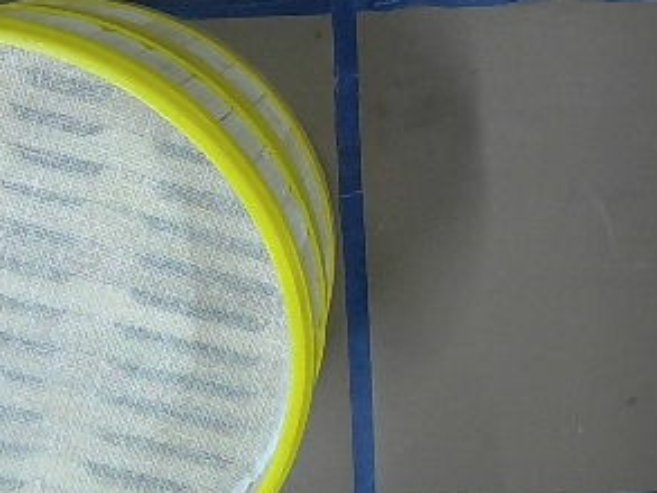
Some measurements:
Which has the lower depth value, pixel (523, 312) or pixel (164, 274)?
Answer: Looking at pixel (523, 312) and pixel (164, 274), the camera sits closer to pixel (164, 274).
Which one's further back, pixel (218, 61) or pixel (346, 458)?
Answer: For pixel (218, 61) versus pixel (346, 458), the deeper object is pixel (346, 458).
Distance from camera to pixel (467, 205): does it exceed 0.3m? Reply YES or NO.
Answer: YES
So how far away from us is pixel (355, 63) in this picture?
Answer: The camera is separated from pixel (355, 63) by 0.441m.
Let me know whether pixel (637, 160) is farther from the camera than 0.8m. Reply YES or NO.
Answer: NO
